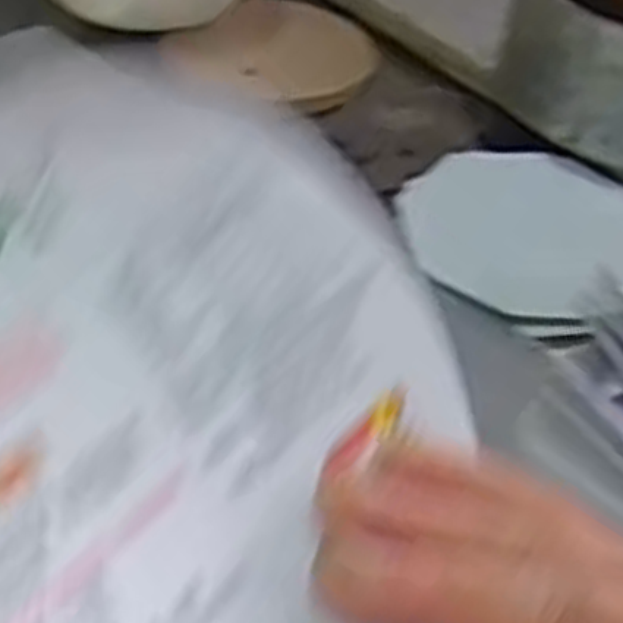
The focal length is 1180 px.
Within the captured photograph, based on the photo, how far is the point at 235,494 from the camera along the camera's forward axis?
0.23 meters

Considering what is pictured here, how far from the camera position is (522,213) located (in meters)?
0.66

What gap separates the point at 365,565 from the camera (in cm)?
23.2

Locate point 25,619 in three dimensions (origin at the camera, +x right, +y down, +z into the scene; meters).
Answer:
(-0.049, 0.053, 0.198)

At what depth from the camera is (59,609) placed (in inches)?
7.92

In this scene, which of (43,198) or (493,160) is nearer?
(43,198)

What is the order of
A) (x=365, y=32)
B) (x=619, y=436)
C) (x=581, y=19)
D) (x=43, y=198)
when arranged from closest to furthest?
(x=43, y=198), (x=619, y=436), (x=581, y=19), (x=365, y=32)

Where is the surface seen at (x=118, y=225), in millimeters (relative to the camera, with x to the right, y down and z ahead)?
(-39, -17, 233)

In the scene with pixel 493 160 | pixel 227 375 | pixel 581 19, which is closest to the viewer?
pixel 227 375

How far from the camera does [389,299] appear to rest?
0.28 metres

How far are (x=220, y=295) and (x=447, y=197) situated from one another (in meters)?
0.43

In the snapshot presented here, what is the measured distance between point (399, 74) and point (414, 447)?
22.39 inches

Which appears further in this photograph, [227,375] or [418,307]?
[418,307]

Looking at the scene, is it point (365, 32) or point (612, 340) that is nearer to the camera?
point (612, 340)

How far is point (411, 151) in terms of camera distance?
0.73 meters

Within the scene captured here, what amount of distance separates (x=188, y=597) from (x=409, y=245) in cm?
42.9

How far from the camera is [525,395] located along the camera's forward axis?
1.784ft

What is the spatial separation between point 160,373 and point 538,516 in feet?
0.28

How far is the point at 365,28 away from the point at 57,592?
67.5 cm

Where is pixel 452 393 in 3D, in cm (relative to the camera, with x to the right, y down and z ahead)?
(3.2, 1.9, 27.4)

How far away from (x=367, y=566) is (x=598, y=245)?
0.44 metres

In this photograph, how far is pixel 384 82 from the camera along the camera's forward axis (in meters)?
0.78

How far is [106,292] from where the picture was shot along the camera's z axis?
230 millimetres
